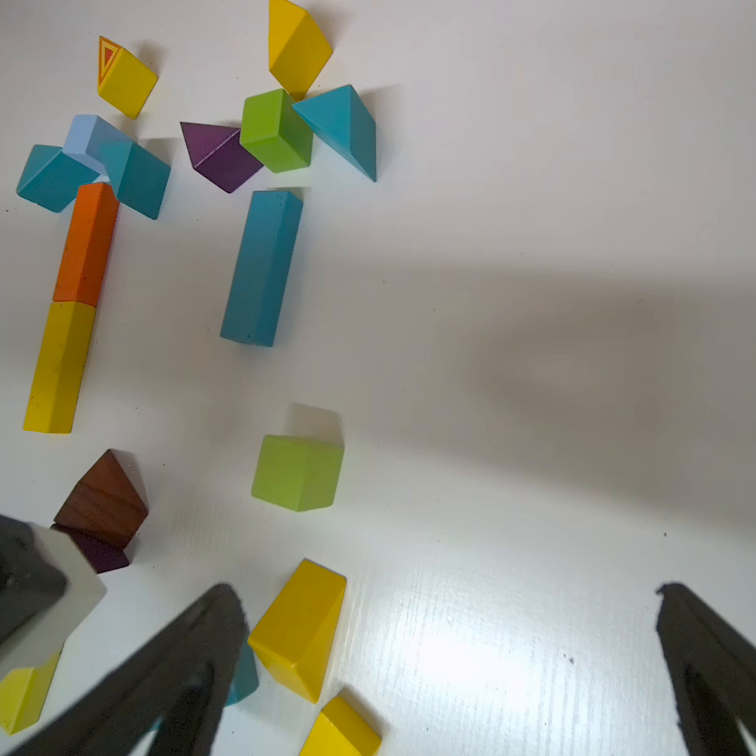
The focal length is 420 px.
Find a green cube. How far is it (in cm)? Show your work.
Position in the image: (300, 463)
Edge pixels: (257, 465), (336, 482)
Span in pixels = √((336 - 257)² + (482 - 465)²) = 81 px
Real span ≈ 4.0 cm
Distance = focal length × real span / span in pixels = 420 × 4.0 / 81 = 20.7 cm
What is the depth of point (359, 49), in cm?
27.8
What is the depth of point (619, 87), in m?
0.22
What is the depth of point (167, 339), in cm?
28.7
